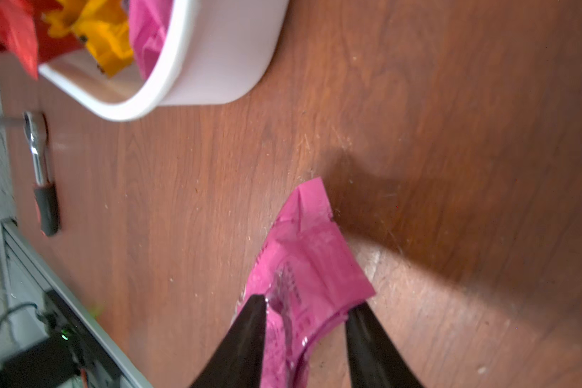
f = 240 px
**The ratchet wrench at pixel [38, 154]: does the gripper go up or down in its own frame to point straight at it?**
down

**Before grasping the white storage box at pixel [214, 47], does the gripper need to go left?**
yes

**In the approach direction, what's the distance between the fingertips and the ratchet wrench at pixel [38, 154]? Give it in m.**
0.204 m

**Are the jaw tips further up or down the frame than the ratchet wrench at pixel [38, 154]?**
down

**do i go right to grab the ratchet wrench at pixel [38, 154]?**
no

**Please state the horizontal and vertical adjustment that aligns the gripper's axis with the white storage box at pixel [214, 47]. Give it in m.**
0.035 m left; 0.087 m up

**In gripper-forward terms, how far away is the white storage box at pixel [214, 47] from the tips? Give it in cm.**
3.5 cm

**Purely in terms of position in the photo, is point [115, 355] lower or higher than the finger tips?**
lower

